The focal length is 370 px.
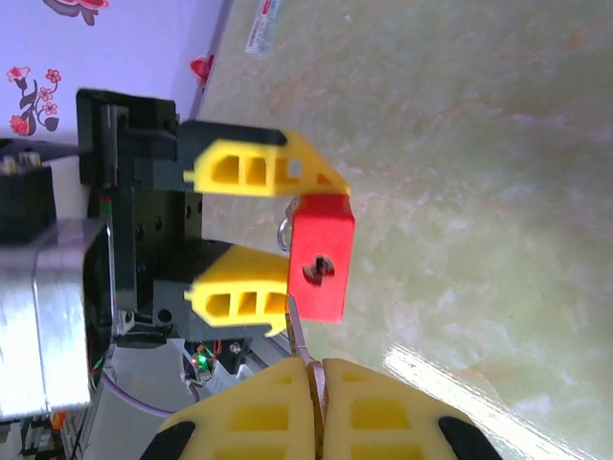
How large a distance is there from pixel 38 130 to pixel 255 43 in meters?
0.384

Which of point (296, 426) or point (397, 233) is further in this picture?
point (397, 233)

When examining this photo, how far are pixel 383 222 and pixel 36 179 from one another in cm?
28.4

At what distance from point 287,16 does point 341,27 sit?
4.79 inches

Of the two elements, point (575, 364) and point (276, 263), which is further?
point (575, 364)

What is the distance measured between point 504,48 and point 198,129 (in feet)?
0.882

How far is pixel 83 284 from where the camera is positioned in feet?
0.282

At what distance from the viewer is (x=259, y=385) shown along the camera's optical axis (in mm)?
76

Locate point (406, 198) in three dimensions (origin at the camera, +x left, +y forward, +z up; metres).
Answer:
(-0.085, 0.327, 0.028)

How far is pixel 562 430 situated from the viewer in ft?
0.731

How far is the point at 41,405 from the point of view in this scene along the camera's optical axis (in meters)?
0.087

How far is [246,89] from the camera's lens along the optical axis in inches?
21.78

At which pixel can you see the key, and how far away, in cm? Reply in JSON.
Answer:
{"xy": [299, 335], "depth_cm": 9.9}

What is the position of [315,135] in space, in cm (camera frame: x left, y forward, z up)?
(-0.7, 42.7, 10.9)

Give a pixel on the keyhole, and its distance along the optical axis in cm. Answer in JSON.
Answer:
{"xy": [319, 271], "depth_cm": 12.6}

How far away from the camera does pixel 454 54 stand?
1.039 ft

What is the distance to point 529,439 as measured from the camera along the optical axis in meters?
0.234

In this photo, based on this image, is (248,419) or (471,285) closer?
(248,419)

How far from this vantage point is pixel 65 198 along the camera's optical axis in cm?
11.2
